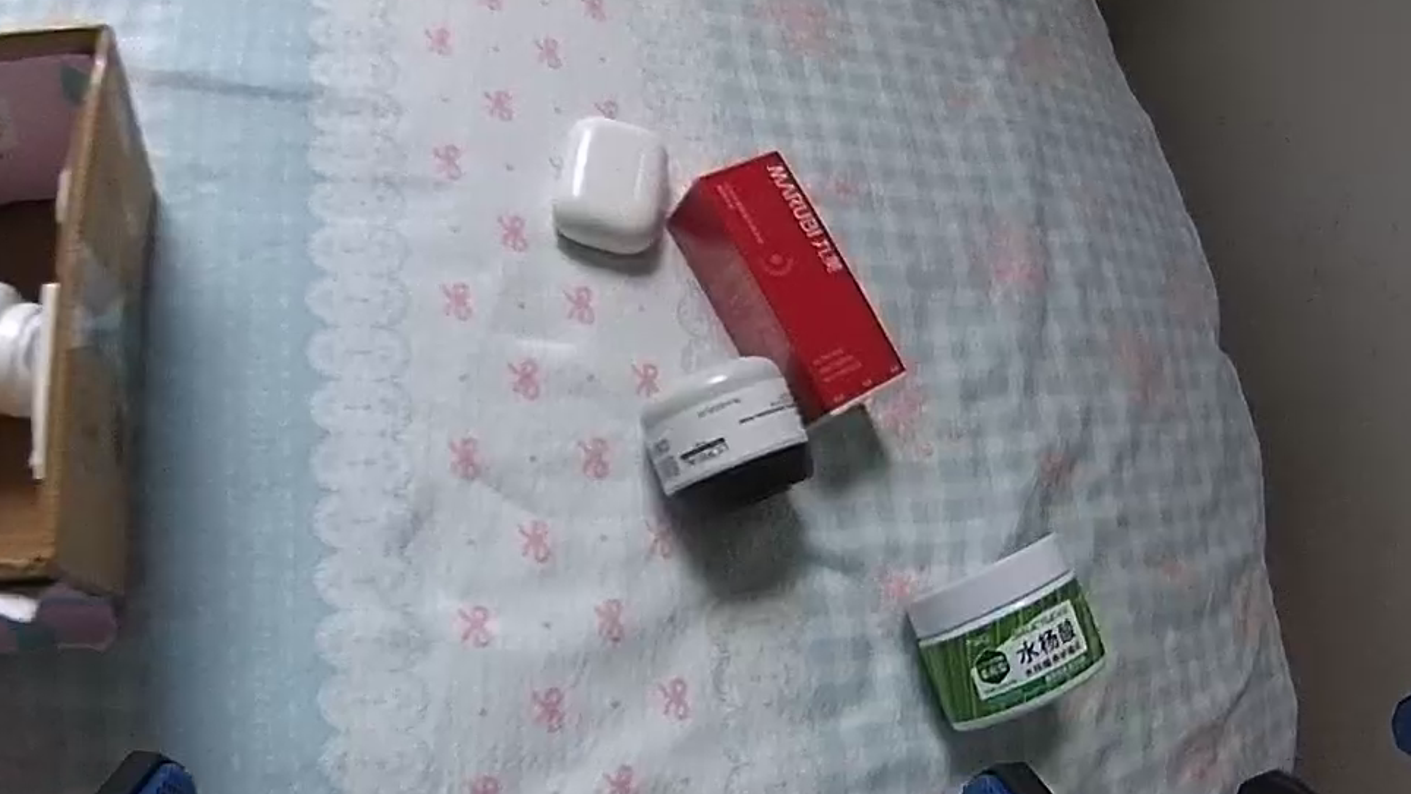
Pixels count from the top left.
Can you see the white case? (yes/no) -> Yes
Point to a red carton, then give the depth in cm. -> (785, 292), 32.3 centimeters
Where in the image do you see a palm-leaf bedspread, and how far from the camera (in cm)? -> Not in view
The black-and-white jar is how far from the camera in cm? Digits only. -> 29.8
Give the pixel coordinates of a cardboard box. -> (88, 317)
